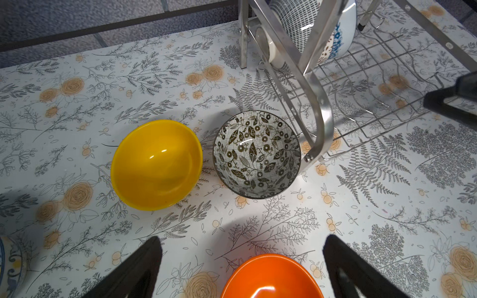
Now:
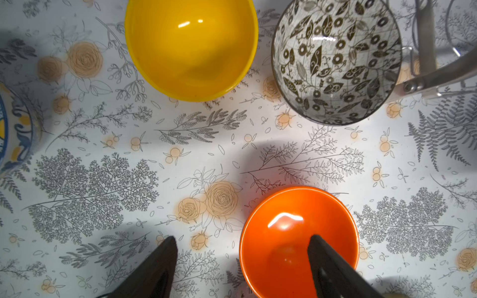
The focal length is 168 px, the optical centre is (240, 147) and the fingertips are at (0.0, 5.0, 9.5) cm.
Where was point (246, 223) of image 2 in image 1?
out of view
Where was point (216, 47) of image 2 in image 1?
[178, 163]
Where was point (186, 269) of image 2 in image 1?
out of view
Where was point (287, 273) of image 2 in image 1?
out of view
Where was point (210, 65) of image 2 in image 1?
[176, 175]
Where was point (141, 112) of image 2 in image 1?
[122, 227]
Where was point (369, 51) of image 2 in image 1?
[281, 139]
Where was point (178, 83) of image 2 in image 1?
[151, 195]
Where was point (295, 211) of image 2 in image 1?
[265, 282]
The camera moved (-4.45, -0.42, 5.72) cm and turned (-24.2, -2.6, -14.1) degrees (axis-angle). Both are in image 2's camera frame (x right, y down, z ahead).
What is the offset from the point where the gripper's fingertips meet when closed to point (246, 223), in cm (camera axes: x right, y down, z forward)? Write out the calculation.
Same point in image 1: out of view, so can't triangulate
Depth ≈ 15.3 cm
Right of the camera ≈ 0.5 cm
Down from the camera ≈ 6.4 cm
Offset = (right, down, depth) - fingertips = (0.5, 6.4, 15.3) - (0.0, 5.0, 9.5) = (0.5, 1.4, 5.8) cm
Would closing now pinch that exact spot? no
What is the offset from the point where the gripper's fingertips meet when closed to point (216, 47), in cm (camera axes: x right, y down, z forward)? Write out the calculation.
Same point in image 1: (178, 163)
Lens distortion: small, but non-square pixels can throw off triangulation
Depth ≈ 18.5 cm
Right of the camera ≈ -2.8 cm
Down from the camera ≈ -10.4 cm
Offset = (right, down, depth) - fingertips = (-2.8, -10.4, 18.5) - (0.0, 5.0, 9.5) = (-2.8, -15.4, 9.0) cm
Would closing now pinch that exact spot? no
